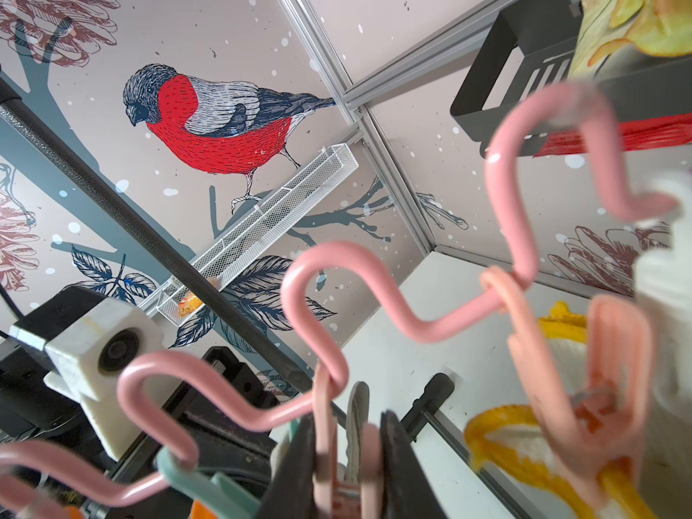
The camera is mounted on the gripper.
From where this photo was taken, how far away is pixel column 550, row 239? I need it in inches.
20.6 in

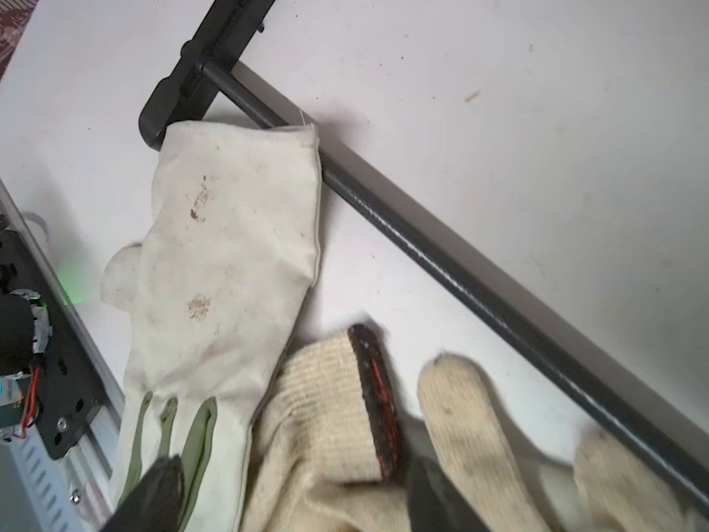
From where this photo was taken, how far away is the stained canvas glove at column 236, row 260? I need it in inches.
10.0 in

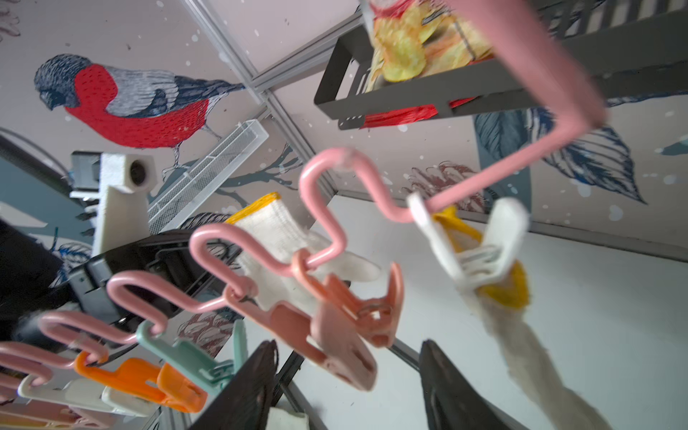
From where this photo was taken, how far away is pixel column 313, row 40? I need it in inches.
18.7 in

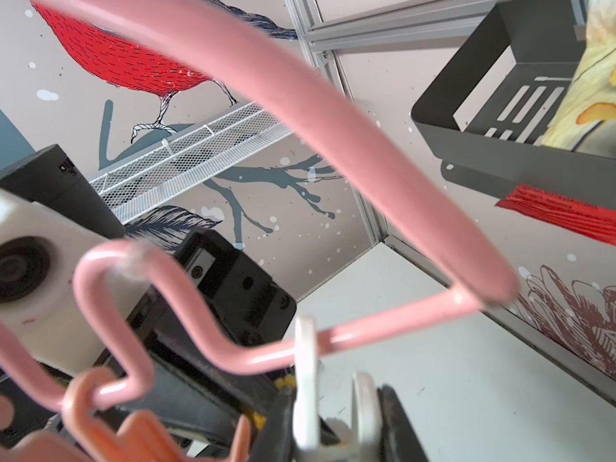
From where this photo was taken, how far away is the white clothespin at column 308, row 411? I need it in inches.
2.9 in

